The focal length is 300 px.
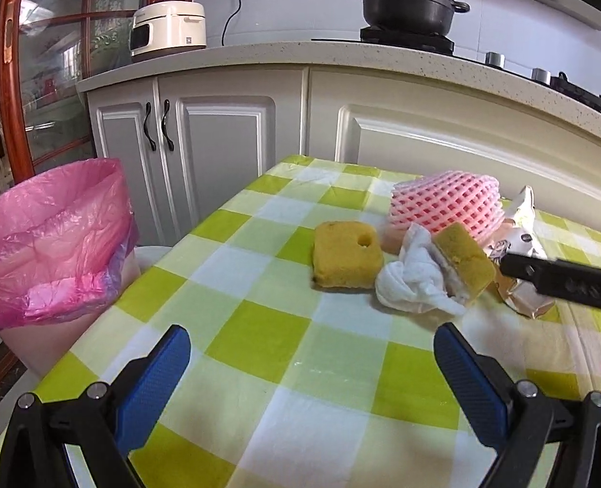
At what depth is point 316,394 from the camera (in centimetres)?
16.0

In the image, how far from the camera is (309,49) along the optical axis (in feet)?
1.315

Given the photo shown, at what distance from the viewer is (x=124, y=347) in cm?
17.8

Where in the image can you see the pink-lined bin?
(44, 241)

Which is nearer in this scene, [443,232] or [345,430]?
[345,430]

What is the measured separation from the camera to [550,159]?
1.137 ft

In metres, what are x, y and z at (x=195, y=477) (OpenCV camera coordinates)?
(-0.056, 0.122, 0.113)

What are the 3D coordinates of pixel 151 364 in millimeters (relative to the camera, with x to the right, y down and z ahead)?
(-48, 38, 80)

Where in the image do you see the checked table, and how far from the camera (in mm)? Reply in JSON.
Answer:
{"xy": [294, 362], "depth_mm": 178}

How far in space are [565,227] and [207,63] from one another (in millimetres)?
699

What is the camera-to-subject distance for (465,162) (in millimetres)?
424

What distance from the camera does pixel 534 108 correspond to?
30.4 centimetres

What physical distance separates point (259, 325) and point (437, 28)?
69.6 centimetres

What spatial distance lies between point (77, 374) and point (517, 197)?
0.463m

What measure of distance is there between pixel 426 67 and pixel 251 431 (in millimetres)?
466

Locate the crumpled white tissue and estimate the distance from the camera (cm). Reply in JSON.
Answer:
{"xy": [413, 282], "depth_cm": 18.9}

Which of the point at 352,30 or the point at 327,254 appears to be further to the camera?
the point at 352,30

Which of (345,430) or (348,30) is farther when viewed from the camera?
(348,30)

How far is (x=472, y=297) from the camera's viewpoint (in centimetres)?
17.2

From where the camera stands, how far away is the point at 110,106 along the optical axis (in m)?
0.665
